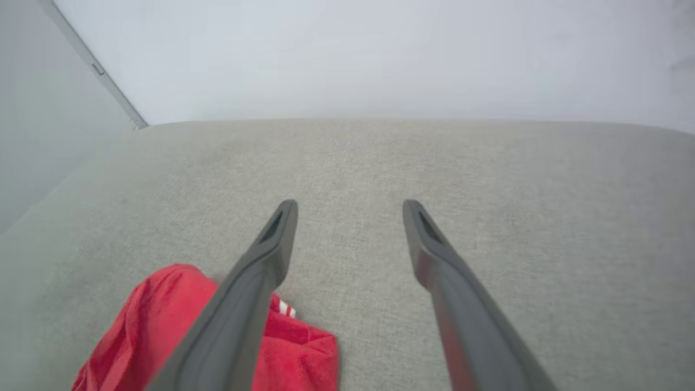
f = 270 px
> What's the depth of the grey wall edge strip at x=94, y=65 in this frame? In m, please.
0.795 meters
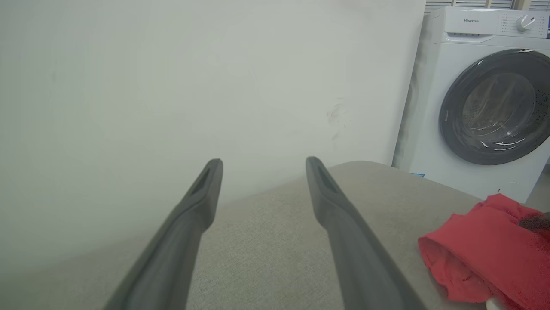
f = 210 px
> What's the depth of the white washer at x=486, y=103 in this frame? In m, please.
0.927 meters
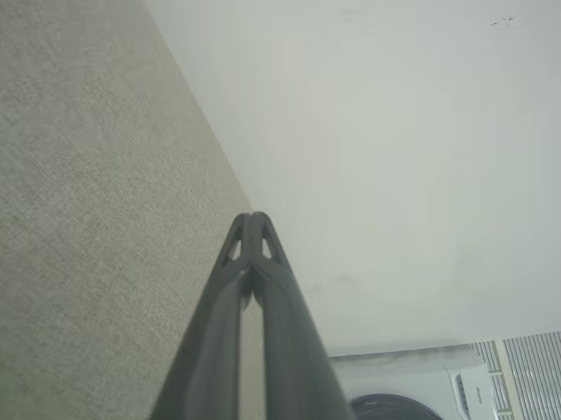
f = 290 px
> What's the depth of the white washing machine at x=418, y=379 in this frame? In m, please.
1.122 meters
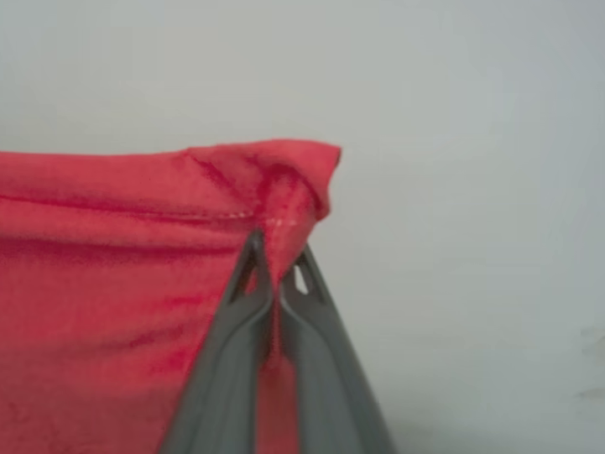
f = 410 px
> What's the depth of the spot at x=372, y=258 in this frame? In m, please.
0.438 meters
